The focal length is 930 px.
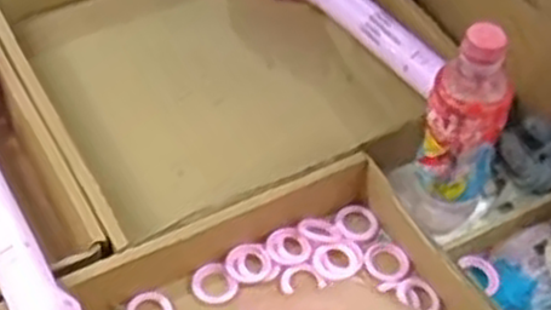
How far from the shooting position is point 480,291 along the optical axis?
0.74m

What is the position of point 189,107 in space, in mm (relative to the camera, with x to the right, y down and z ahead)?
(-81, -45, 875)

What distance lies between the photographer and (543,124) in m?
0.85

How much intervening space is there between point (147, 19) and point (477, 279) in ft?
1.36

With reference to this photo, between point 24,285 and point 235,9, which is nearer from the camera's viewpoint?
point 24,285

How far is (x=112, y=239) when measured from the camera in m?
0.73

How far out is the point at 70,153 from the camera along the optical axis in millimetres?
776

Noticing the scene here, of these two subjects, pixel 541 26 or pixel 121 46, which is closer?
pixel 541 26

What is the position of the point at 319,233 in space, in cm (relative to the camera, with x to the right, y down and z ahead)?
(3.7, 6.7, 80.0)

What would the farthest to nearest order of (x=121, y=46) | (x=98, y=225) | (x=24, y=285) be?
(x=121, y=46) → (x=98, y=225) → (x=24, y=285)

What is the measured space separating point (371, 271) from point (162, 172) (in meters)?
0.20

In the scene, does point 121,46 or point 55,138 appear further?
point 121,46

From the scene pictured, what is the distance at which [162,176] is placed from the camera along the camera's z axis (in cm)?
83.0

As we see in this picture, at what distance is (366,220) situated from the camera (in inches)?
32.16

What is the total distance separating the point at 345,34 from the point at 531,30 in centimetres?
19.2

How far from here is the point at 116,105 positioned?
869mm

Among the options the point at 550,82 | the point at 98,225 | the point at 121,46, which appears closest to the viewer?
the point at 98,225

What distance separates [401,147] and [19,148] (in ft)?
1.12

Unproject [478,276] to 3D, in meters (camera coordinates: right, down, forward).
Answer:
(0.165, 0.099, 0.769)

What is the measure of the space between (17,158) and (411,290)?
0.36 m

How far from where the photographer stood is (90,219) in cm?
73.9

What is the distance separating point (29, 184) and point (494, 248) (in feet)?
1.33

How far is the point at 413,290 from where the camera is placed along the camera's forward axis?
2.537 ft
